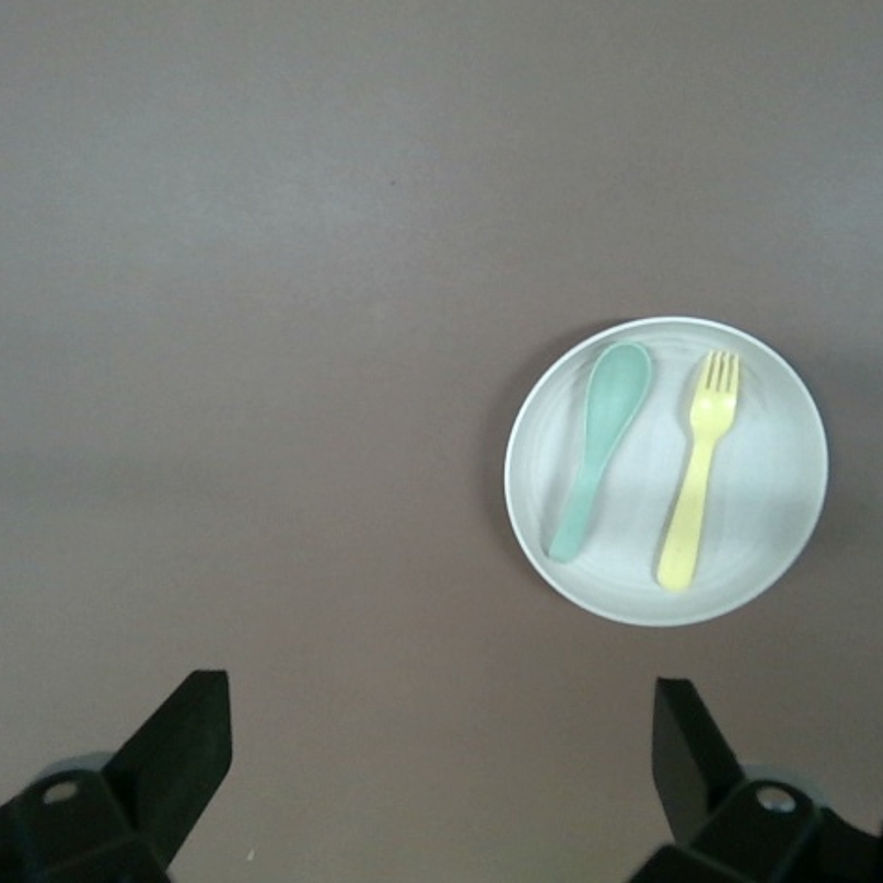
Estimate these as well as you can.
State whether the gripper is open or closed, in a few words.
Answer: The gripper is open.
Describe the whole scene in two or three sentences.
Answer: A round white plate sits on a plain greyish-brown surface, toward the right side of the view. On it lie a light green spoon and a pale yellow fork, side by side. Two black gripper fingers reach in from the bottom corners.
Which way and how far, horizontally and vertically, to line the fingers up with the plate at [666, 473]? Roughly is fine.
Answer: Right 13 centimetres, up 2 centimetres
how far ahead along the gripper direction is the plate at [666, 473]
Roughly is fine.
Answer: 31 centimetres
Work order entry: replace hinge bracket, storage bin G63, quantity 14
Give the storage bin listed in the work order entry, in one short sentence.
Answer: The storage bin is G63.
